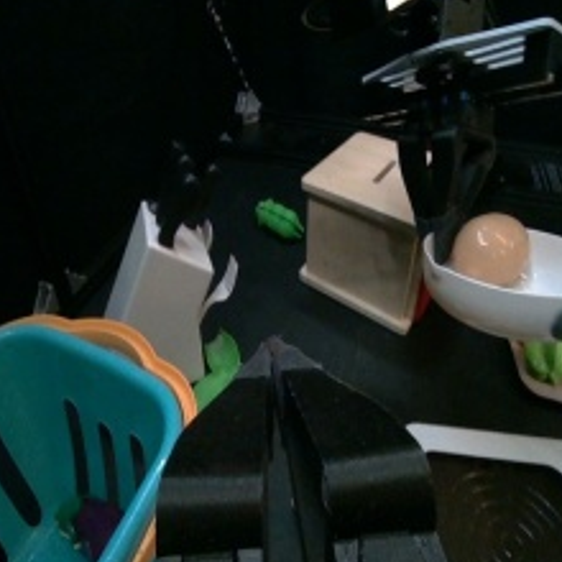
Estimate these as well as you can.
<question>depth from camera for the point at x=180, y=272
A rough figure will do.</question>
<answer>38cm.</answer>
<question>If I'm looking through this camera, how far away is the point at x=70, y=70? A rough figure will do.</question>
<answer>51cm.</answer>
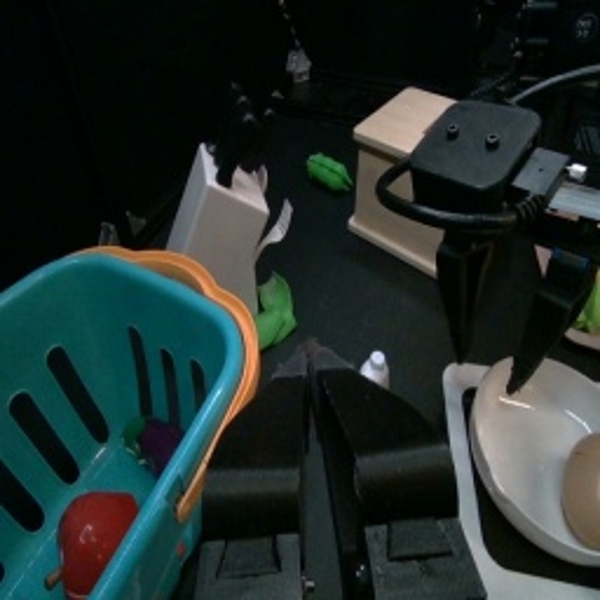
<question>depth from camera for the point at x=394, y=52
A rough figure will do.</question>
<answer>96cm.</answer>
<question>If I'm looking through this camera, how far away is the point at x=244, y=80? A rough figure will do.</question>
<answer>79cm.</answer>
